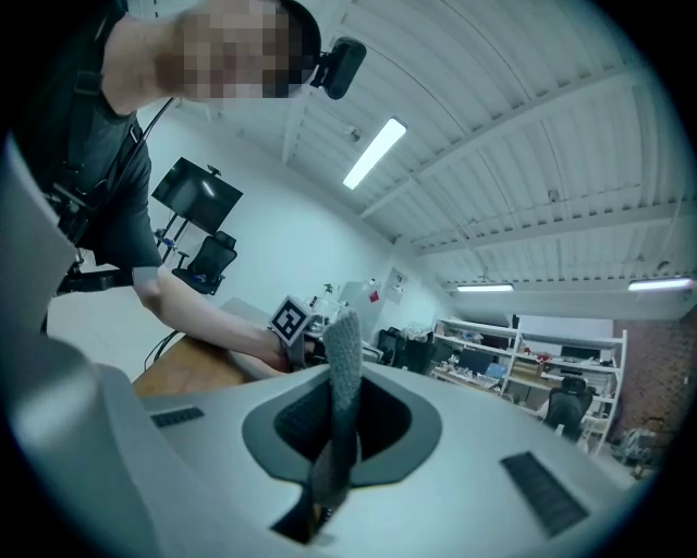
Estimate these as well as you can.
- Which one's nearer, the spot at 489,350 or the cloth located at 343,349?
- The cloth located at 343,349 sits closer.
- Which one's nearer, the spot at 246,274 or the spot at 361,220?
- The spot at 246,274 sits closer.
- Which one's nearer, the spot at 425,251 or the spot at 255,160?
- The spot at 255,160 sits closer.
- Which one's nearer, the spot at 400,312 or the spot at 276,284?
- The spot at 276,284 sits closer.
